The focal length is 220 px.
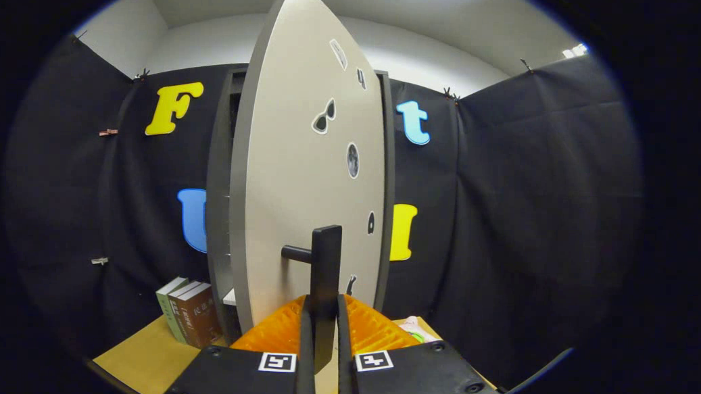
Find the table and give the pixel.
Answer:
[147,357]

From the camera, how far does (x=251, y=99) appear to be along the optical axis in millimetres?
117

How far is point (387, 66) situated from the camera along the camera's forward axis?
1.103m

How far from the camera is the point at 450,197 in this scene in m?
1.124

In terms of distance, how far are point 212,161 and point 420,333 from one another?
3.495 feet

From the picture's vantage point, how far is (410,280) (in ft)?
3.588

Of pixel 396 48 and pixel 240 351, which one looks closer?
pixel 240 351

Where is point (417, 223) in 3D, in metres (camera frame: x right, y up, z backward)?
(0.345, -0.152, -1.094)

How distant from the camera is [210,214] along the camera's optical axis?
0.385 metres

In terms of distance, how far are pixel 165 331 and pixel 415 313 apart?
1.273 meters

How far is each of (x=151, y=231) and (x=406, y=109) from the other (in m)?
1.435

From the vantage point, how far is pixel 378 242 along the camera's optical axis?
1.391ft

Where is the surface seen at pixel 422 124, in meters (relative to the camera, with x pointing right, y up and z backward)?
(0.396, 0.449, -1.100)

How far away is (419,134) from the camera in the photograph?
1092 millimetres

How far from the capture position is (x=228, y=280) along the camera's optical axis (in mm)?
426

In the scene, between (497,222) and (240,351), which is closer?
(240,351)

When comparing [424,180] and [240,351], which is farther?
[424,180]

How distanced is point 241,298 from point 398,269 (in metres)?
1.085

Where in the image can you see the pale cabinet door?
(299, 171)
